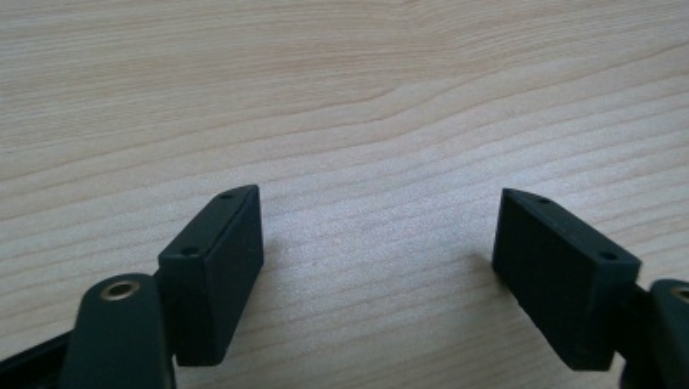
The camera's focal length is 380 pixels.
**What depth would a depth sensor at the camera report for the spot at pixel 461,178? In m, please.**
0.123 m

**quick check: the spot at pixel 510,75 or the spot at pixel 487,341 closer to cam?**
the spot at pixel 487,341

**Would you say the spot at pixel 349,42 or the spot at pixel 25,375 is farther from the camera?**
the spot at pixel 349,42

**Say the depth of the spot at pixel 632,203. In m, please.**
0.120 m

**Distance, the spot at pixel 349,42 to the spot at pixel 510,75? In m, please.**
0.064 m

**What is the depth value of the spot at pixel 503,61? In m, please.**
0.149 m

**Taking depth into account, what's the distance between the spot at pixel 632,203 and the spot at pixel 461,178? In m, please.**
0.055 m

